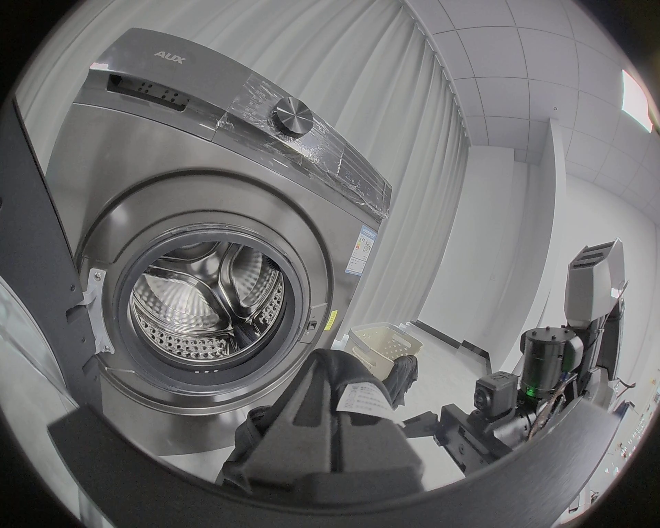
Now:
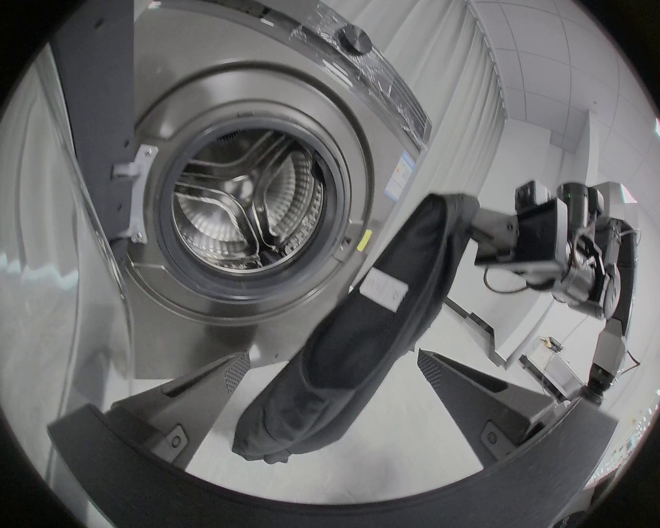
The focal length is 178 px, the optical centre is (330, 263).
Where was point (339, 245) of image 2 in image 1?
[304, 331]
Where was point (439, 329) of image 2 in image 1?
[430, 368]
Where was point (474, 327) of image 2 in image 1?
[469, 355]
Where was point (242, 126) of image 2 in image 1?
[180, 244]
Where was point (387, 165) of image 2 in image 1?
[344, 246]
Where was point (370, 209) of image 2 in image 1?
[331, 291]
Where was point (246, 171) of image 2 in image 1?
[210, 250]
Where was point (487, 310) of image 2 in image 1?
[478, 335]
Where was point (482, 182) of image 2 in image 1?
[453, 213]
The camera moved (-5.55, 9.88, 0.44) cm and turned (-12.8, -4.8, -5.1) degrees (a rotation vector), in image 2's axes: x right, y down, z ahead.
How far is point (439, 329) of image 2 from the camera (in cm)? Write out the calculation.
Same point in image 1: (430, 368)
Lens distortion: too large to triangulate
Estimated depth ~ 135.7 cm
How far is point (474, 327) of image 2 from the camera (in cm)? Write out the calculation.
Same point in image 1: (469, 355)
Lens distortion: too large to triangulate
Estimated depth ~ 182.5 cm
